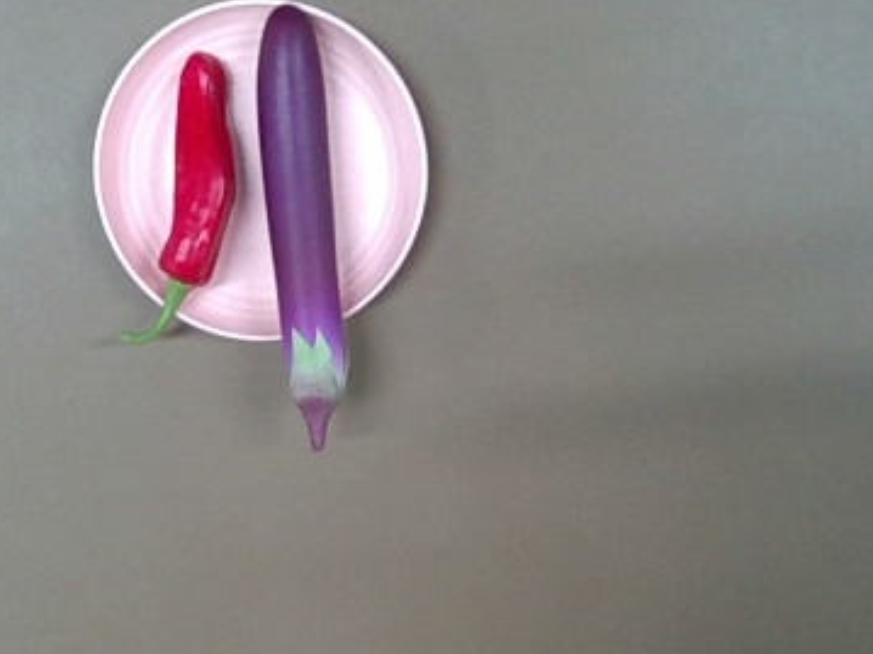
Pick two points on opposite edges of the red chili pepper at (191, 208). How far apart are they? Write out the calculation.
Real size: about 15.8 cm
Edge pixels: (164, 332), (223, 69)
Size in pixels = sqrt((223 - 164)^2 + (332 - 69)^2) = 270 px
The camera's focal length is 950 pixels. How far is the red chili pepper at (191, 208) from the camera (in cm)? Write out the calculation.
Distance = focal length * real size / size in pixels = 950 * 15.8 / 270 = 55.6 cm
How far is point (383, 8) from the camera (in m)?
0.558
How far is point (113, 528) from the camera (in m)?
0.632
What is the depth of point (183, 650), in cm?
65.0
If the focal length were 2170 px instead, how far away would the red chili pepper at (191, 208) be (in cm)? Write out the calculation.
Distance = focal length * real size / size in pixels = 2170 * 15.8 / 270 = 127.0 cm
